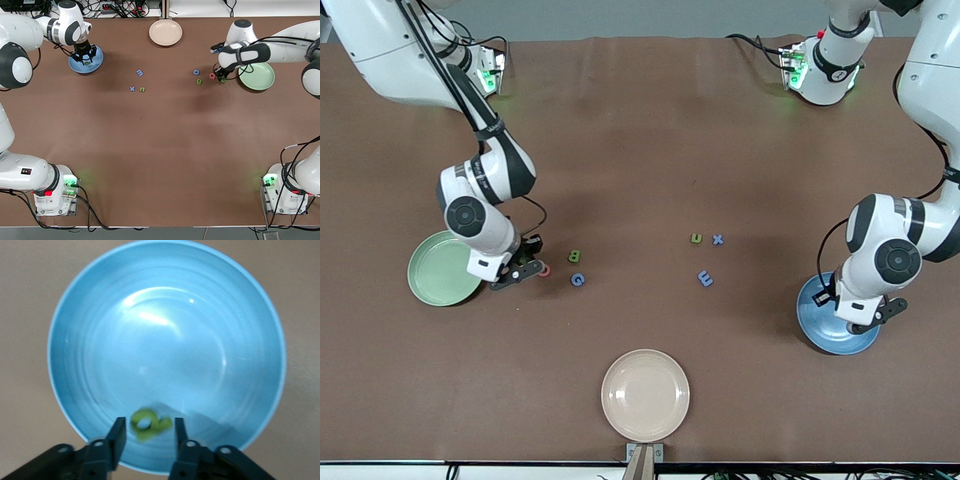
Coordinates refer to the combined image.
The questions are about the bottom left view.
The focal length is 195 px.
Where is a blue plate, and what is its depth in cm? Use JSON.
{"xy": [165, 329], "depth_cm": 17.3}
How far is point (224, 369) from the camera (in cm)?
17.0
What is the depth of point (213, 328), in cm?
16.6
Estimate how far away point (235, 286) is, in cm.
14.8
